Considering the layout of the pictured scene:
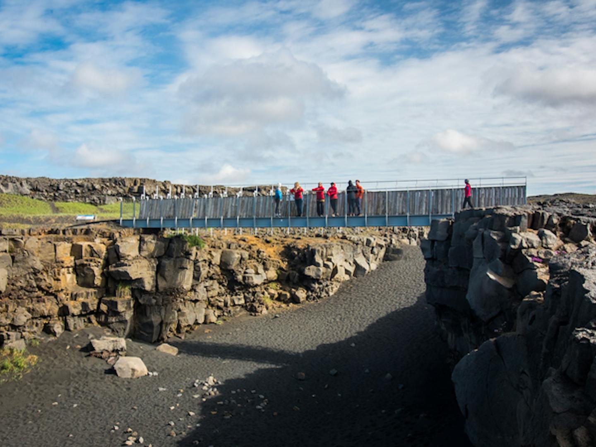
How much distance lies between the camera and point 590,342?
7.90 m

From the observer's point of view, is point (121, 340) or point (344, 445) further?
point (121, 340)

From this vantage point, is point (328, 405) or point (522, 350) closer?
point (522, 350)

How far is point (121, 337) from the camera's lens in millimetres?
23526

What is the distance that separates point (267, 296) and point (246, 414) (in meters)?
12.2

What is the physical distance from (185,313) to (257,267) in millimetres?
5259

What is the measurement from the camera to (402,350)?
23419 mm

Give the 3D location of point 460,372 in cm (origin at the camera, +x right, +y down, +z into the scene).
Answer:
(384, 353, 1235)

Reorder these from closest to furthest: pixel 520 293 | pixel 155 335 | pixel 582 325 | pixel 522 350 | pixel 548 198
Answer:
pixel 582 325
pixel 522 350
pixel 520 293
pixel 155 335
pixel 548 198

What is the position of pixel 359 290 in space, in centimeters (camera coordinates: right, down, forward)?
(373, 410, 3150)

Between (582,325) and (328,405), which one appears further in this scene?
(328,405)

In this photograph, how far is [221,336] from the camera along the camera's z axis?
25.8 metres

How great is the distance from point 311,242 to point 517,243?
20039 mm

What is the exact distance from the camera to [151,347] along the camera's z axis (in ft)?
77.2

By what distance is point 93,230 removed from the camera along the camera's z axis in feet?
83.1

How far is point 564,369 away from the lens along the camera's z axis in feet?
27.0

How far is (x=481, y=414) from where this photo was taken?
11.2 meters

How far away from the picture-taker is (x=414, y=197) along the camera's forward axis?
902 inches

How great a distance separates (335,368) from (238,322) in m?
7.22

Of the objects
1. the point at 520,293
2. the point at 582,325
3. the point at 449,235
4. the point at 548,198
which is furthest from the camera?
the point at 548,198

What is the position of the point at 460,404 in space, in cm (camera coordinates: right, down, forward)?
(376, 420, 1205)

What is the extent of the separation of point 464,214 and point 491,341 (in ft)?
25.7

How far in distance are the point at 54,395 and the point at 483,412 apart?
48.2ft
